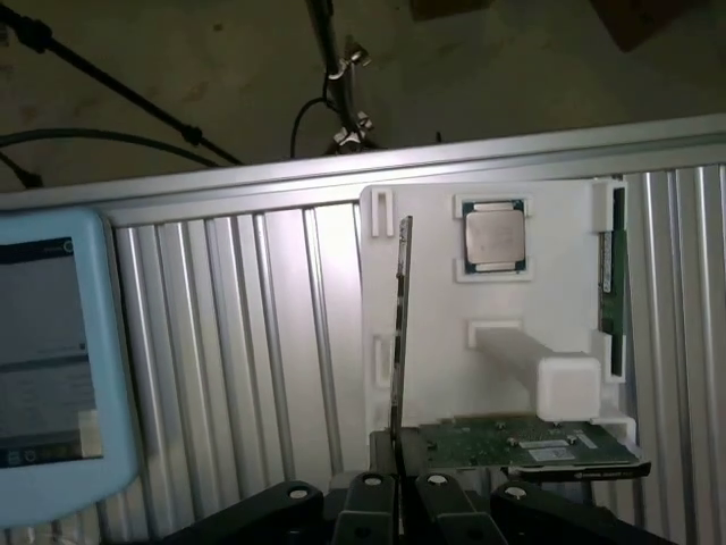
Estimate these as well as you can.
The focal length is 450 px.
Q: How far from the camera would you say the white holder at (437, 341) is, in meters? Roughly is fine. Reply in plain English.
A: The camera is 0.34 meters from the white holder at (437, 341).
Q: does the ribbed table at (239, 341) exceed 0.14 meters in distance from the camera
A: Yes
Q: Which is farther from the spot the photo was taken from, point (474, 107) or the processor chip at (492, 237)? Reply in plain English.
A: Point (474, 107) is the farther one.
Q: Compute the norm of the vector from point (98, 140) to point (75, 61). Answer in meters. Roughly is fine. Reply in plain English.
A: It's about 0.64 meters.
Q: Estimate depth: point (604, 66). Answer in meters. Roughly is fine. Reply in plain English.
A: I'd say 1.15 meters.
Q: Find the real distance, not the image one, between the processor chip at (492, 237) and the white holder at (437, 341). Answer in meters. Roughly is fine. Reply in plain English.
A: Just about 0.09 meters.
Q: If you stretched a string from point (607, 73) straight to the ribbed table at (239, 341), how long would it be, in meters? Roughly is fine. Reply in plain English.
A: That's roughly 1.23 meters.
